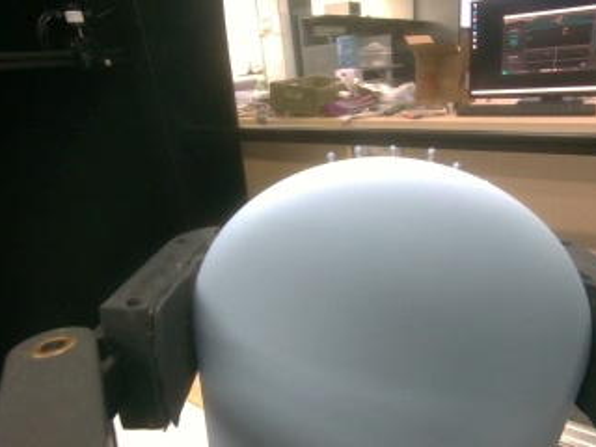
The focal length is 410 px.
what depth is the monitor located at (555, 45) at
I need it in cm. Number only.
140

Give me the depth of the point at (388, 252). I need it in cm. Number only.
7

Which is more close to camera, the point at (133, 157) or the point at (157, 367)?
point at (157, 367)

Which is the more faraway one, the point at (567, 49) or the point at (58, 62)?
point at (567, 49)

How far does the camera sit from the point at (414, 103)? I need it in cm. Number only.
160

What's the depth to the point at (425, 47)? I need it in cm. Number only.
150

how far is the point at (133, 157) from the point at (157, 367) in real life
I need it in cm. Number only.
135

